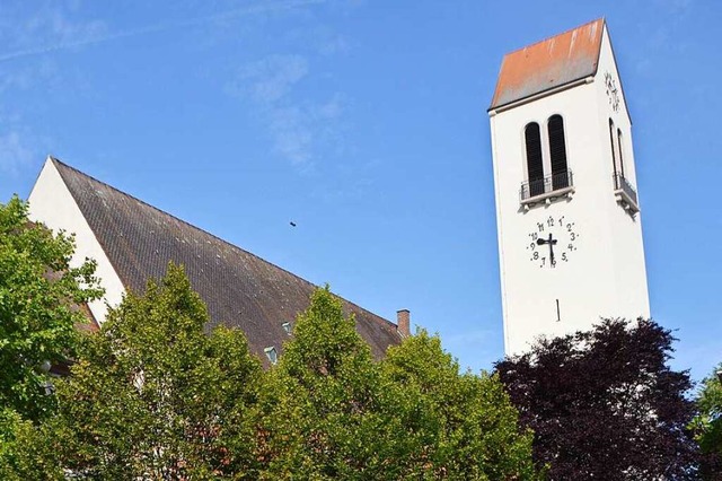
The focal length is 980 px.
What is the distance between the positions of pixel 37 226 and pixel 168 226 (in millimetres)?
12204

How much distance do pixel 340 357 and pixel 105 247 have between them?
12.4 metres

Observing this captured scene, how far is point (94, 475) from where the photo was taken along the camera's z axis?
1653 cm

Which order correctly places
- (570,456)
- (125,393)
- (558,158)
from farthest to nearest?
(558,158) → (570,456) → (125,393)

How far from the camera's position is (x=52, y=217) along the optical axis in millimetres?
29875

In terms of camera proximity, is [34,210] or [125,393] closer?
[125,393]

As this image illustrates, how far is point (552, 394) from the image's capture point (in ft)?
97.3

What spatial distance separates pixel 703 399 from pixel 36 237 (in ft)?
107

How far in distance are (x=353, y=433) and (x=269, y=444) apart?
1.52 m

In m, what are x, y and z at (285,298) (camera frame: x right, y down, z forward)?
(-2.91, 2.25, 38.03)

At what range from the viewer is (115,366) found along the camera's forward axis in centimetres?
1727

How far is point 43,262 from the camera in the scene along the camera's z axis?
2198 cm

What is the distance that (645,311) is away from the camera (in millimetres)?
41094

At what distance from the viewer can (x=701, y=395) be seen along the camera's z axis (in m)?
45.4

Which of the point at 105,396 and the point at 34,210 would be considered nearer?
the point at 105,396

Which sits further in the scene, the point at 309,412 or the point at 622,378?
the point at 622,378

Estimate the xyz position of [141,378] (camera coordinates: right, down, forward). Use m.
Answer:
(-3.85, 2.42, 17.22)

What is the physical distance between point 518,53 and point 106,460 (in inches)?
1320

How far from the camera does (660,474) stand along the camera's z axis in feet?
89.5

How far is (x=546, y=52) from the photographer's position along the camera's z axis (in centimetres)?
4416

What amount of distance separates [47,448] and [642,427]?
17759mm

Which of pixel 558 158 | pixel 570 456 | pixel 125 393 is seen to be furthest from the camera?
pixel 558 158

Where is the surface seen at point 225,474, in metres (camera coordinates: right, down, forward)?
(-2.32, 4.00, 16.75)
